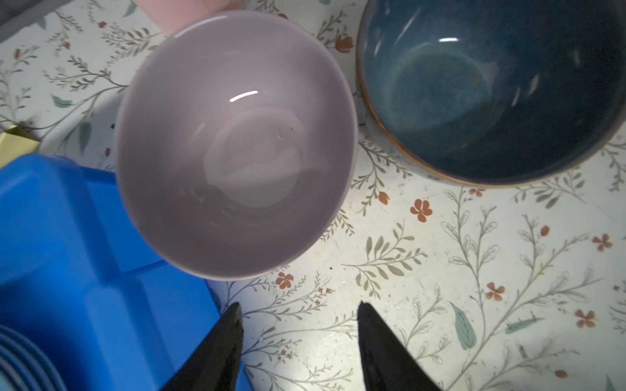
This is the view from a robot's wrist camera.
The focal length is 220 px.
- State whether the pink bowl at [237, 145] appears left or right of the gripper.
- For the pink bowl at [237, 145], it's left.
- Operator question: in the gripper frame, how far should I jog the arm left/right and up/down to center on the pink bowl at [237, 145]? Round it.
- The sideways and vertical offset from the gripper's axis to the pink bowl at [237, 145] is 6 centimetres left and 3 centimetres up.
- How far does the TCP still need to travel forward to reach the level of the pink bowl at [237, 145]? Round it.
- 13 centimetres from the fingertips.
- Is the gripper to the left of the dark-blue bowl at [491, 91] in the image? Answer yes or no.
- Yes.
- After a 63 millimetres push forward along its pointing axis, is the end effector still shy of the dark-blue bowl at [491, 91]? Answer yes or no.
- Yes.
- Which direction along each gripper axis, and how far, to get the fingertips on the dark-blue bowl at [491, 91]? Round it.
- Shift 15 centimetres right, 7 centimetres up and 12 centimetres forward.
